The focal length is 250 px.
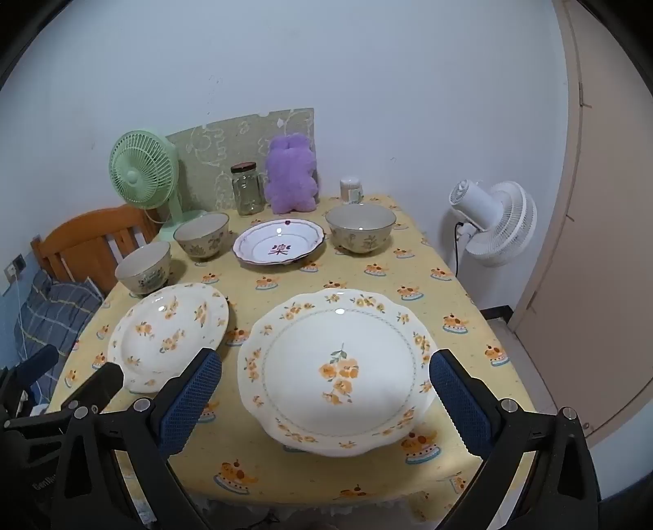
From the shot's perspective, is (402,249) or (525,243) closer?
(402,249)

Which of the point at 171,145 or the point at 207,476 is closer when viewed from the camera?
the point at 207,476

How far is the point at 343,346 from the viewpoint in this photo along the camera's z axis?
0.29 metres

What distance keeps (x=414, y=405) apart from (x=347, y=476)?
93 mm

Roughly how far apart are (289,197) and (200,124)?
36.8cm

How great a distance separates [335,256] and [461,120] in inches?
25.24

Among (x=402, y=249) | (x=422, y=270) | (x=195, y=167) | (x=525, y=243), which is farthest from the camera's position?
(x=195, y=167)

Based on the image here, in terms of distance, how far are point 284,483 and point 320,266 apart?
1.134 feet

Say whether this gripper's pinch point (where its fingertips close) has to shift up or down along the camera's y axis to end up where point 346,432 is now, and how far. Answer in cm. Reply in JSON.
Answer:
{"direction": "down", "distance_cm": 10.5}

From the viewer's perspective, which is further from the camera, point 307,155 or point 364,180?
point 364,180

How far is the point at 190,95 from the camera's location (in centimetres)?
50.2

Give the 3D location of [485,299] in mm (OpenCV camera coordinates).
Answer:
(835, 105, 1114)

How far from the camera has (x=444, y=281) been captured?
39.2 centimetres

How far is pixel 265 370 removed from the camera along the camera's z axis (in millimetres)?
261

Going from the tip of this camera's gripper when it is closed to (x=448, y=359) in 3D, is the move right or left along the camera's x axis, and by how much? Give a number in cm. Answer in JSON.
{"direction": "right", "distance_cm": 4.9}

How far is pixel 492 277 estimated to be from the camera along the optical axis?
1.02 m

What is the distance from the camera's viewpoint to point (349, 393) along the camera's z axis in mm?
244

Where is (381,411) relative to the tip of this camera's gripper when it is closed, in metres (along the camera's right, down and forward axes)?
(0.055, 0.094, 0.089)

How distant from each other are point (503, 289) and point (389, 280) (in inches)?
42.14

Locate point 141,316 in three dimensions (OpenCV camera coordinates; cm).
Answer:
(-29.4, 6.0, 32.2)

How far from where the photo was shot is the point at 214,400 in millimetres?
242

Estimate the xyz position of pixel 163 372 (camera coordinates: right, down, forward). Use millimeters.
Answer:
(-200, 115, 249)

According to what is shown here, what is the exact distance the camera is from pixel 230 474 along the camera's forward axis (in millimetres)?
174

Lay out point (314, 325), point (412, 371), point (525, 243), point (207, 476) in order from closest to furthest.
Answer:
point (207, 476), point (412, 371), point (314, 325), point (525, 243)

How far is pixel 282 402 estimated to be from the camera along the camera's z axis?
0.762 feet

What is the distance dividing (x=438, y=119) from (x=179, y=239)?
785 mm

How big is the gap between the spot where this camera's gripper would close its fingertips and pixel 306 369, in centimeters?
15.7
